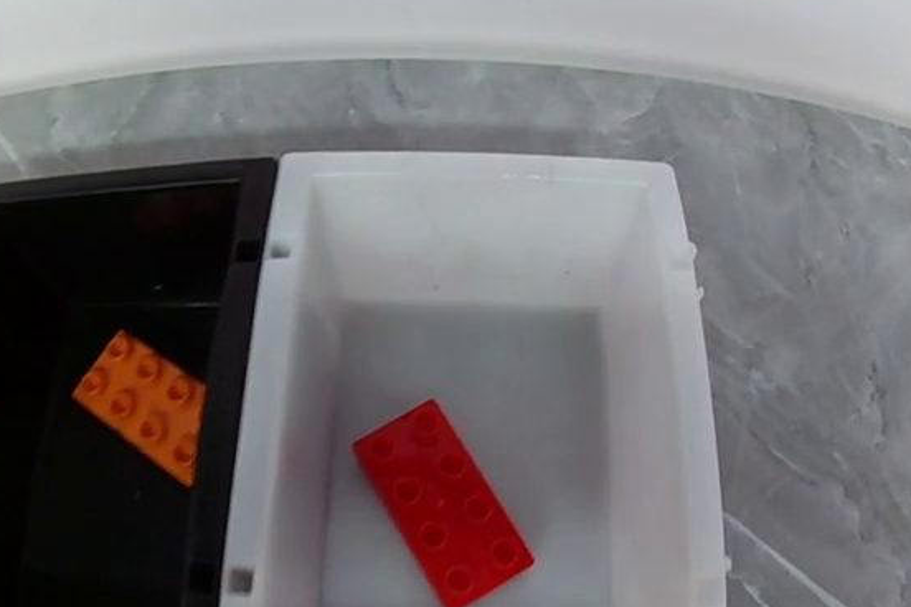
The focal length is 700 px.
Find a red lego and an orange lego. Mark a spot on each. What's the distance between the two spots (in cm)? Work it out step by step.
Red lego: at (469, 550), depth ≈ 20.7 cm
Orange lego: at (144, 396), depth ≈ 23.9 cm
Offset across the image ≈ 12.0 cm
Depth offset = 23.9 − 20.7 = 3.2 cm
Straight-line distance = √(offset across the image² + depth offset²) = √(12.0² + 3.2²) = 12.4 cm
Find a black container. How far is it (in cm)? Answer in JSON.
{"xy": [48, 568], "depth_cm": 23.9}
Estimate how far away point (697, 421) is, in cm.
15.8
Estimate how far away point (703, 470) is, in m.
0.15
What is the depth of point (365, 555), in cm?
23.0
